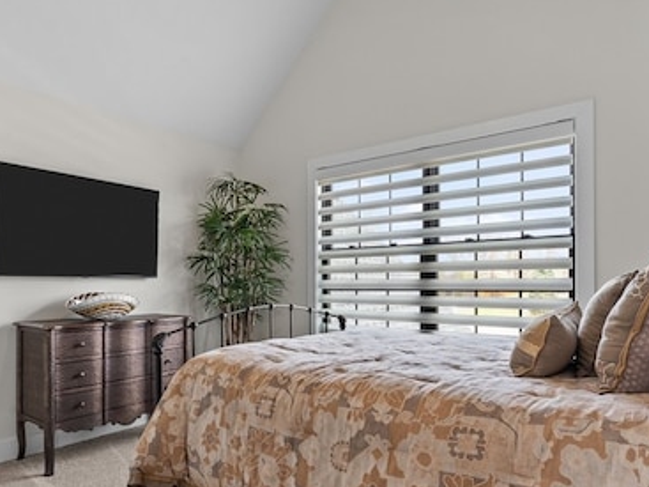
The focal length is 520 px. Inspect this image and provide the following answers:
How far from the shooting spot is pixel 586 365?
5.65 feet

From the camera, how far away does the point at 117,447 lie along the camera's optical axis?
330cm

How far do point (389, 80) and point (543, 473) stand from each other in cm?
334

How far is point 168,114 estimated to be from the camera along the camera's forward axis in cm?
411

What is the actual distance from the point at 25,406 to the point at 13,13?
236 cm

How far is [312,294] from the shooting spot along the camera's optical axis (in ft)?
14.5

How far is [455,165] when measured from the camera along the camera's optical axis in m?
3.86

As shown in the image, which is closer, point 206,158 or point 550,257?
point 550,257

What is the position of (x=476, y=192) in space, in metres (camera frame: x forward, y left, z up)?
(3.72, -1.01, 0.33)

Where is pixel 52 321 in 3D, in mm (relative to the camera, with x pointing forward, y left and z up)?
(3059, 1723, -490)

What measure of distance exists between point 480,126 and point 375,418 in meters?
2.66

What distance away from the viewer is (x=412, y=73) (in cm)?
396

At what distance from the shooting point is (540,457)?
1229 mm

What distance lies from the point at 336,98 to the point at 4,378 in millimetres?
3205

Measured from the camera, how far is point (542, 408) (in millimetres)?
1313

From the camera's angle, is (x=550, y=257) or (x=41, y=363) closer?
(x=41, y=363)

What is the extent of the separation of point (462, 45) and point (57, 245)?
3037 mm

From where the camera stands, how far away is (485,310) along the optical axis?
3.66 meters

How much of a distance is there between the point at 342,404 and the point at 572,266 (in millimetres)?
2345

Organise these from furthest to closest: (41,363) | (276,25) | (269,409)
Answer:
(276,25) → (41,363) → (269,409)

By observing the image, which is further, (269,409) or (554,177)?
(554,177)

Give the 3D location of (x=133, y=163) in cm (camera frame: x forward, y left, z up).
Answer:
(391, 149, 61)

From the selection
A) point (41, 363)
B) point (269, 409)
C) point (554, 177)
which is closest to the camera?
point (269, 409)
